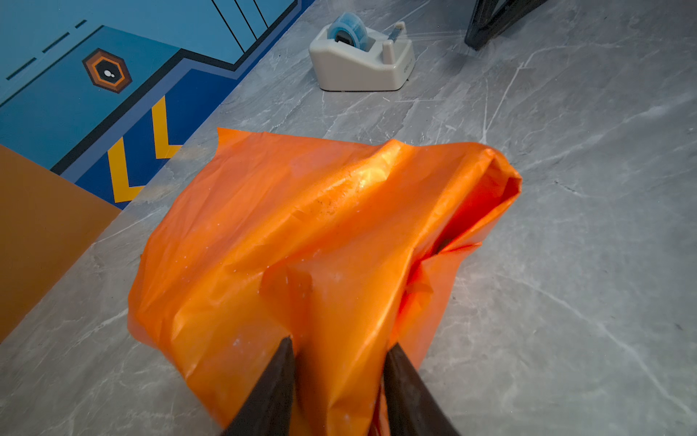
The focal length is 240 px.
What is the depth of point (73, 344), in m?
0.251
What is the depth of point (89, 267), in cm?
30.9
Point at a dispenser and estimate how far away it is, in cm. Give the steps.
Position in the image: (362, 60)
Edge pixels: (309, 51), (413, 51)
Span in the image = 413 - 309 = 104 px
True span: about 12.0 cm
Distance = focal length * true span / span in the image = 240 * 12.0 / 104 = 27.7 cm
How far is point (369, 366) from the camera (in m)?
0.073
